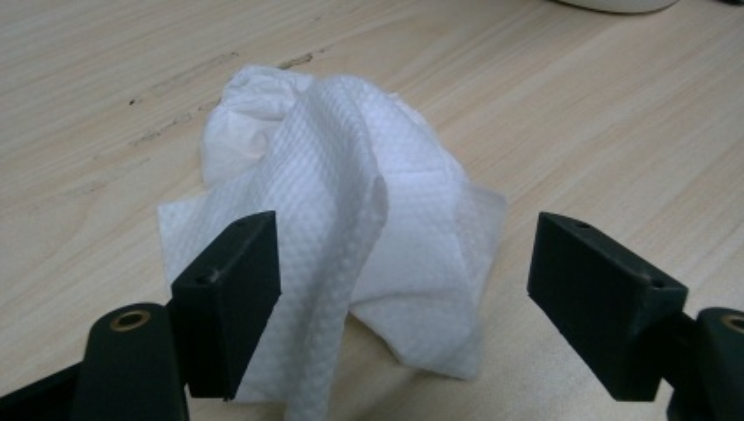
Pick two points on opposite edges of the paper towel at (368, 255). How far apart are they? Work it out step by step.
Actual size ≈ 12.7 cm
Edges: (158, 221), (486, 275)
Size in the image = √((486 − 158)² + (275 − 221)²) = 332 px
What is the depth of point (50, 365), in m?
0.13
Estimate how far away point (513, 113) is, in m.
0.18
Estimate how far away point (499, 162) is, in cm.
16.3
